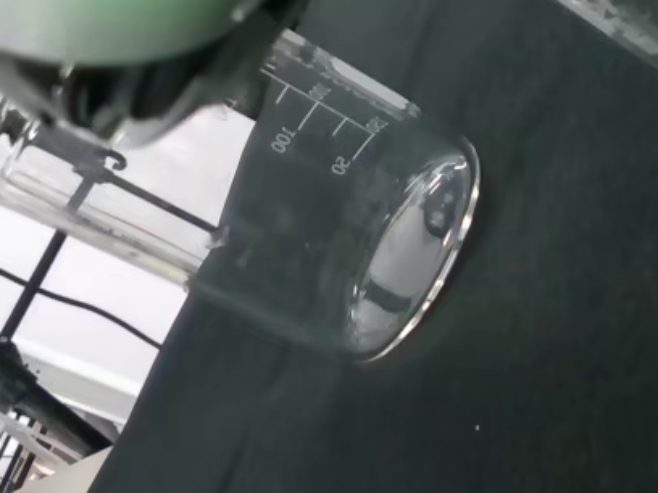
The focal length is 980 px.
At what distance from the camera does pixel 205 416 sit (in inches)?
14.30

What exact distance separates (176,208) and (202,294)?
0.02m

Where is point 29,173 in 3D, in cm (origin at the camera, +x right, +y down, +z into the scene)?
(-5.9, -1.4, 20.5)

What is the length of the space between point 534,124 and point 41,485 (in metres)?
0.66

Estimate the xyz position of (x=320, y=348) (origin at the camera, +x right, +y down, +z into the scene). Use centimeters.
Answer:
(-0.2, 2.4, 23.4)

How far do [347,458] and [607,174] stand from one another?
0.292ft

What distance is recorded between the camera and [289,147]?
0.22 metres

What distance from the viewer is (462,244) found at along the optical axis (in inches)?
8.52

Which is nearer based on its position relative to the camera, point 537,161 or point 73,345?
point 537,161

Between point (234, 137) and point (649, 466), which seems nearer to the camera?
point (649, 466)

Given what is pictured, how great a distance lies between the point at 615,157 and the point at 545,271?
0.02 m

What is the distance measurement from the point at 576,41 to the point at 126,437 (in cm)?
35.2

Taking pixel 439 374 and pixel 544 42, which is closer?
pixel 439 374

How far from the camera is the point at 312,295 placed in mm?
223

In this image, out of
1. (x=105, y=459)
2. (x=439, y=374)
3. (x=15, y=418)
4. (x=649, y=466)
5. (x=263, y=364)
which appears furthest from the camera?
(x=15, y=418)

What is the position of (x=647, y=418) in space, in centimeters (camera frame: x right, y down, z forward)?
(4.2, 2.3, 12.8)

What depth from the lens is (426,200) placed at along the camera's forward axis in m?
0.23

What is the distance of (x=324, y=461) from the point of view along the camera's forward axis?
23.0cm

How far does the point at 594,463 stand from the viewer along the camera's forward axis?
5.28 inches

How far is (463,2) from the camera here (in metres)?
0.30

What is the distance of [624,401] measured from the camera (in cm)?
13.4

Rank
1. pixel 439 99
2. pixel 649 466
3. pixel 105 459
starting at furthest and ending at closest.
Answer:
pixel 105 459, pixel 439 99, pixel 649 466

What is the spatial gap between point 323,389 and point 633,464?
5.38 inches
